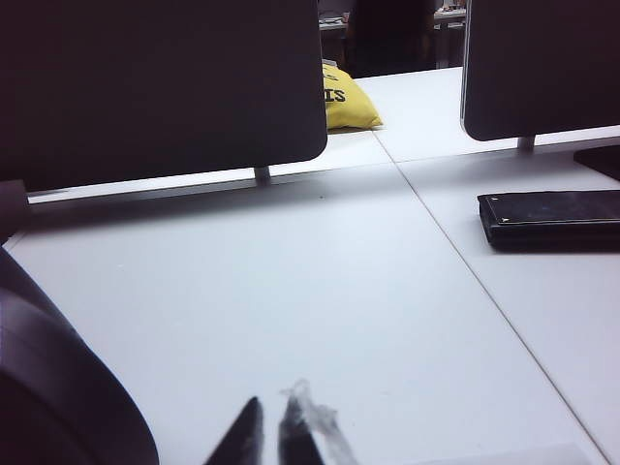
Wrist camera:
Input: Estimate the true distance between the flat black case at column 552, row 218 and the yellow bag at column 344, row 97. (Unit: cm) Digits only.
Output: 50
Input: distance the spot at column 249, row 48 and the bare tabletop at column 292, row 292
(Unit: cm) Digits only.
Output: 33
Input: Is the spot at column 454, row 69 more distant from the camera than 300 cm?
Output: nope
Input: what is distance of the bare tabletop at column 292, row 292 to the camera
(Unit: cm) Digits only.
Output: 40
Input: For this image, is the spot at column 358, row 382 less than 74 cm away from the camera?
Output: yep
